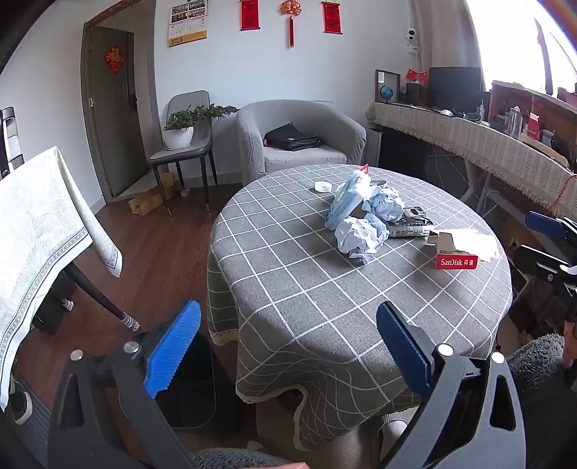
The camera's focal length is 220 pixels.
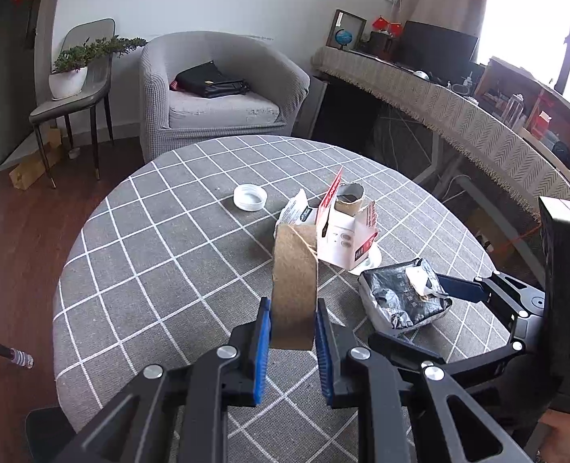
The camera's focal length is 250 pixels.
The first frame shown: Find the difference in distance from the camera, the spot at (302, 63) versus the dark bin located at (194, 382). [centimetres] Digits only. 75.2
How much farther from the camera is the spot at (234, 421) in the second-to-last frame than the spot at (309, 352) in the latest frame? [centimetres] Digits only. 28.5
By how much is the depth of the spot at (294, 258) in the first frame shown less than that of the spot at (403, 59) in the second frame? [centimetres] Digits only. 97.4
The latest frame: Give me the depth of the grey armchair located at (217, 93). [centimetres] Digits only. 95.9
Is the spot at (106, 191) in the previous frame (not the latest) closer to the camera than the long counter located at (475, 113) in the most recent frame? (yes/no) No
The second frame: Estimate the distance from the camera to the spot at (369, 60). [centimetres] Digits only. 98.2
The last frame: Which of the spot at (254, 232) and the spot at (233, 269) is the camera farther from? spot at (254, 232)
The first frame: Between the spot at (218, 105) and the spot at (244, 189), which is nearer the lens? spot at (244, 189)
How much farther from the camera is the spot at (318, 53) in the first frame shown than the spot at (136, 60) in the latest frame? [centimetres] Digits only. 27.2
